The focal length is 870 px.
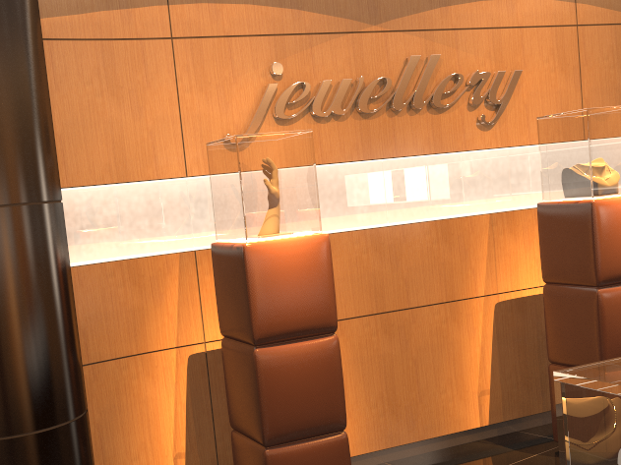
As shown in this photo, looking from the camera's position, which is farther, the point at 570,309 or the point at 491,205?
the point at 491,205

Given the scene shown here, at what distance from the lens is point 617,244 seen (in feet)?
16.4

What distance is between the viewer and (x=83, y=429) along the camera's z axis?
3.31 meters

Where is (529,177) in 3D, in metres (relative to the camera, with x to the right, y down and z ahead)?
(1.40, -0.35, 5.79)

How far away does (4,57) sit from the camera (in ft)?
10.1

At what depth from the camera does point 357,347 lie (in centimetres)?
522

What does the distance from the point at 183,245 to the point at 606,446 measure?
10.1 feet

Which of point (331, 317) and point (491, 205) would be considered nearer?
point (331, 317)

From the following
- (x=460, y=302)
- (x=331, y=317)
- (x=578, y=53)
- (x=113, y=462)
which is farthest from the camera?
(x=578, y=53)

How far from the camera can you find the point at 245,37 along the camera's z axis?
4892mm

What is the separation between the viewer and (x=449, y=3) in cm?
549

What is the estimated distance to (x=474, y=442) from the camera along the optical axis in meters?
5.63

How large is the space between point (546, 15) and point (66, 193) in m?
3.33

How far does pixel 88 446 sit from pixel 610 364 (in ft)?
6.74

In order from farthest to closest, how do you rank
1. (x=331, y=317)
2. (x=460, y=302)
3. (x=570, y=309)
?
(x=460, y=302) → (x=570, y=309) → (x=331, y=317)

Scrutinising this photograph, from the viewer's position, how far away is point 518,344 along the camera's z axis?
5747 mm

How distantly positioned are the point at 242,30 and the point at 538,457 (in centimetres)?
302

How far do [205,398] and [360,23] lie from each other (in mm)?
2358

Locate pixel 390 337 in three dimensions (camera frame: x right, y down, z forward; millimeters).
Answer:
(480, 639, 5315)

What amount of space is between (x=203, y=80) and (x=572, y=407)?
10.5 feet

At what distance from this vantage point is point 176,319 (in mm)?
4705

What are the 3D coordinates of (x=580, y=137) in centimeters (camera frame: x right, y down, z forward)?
(149, -52, 503)
